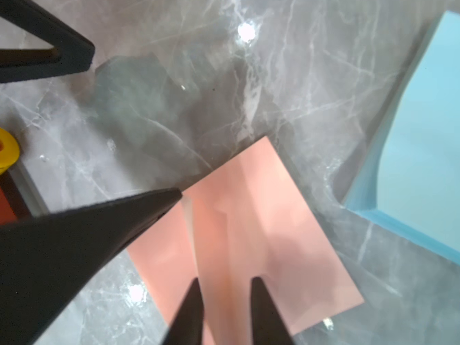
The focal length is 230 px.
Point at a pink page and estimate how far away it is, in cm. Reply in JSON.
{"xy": [243, 230], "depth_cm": 11.0}
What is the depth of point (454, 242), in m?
0.072
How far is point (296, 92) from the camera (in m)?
0.102
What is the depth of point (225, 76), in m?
0.108
